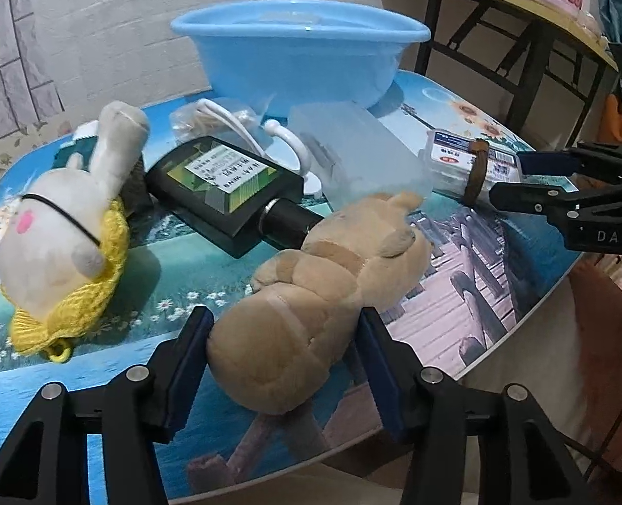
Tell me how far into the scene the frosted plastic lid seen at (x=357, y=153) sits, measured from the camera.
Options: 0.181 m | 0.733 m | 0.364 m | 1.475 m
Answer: 0.181 m
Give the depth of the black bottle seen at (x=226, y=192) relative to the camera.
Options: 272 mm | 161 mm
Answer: 161 mm
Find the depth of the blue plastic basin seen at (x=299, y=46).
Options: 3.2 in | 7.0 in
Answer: 7.0 in
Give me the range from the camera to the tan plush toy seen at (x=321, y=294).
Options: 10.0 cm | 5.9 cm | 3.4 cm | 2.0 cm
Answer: 10.0 cm
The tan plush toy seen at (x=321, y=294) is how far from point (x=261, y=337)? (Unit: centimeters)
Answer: 2.4 cm
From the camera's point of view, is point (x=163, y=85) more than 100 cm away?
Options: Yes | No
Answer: No
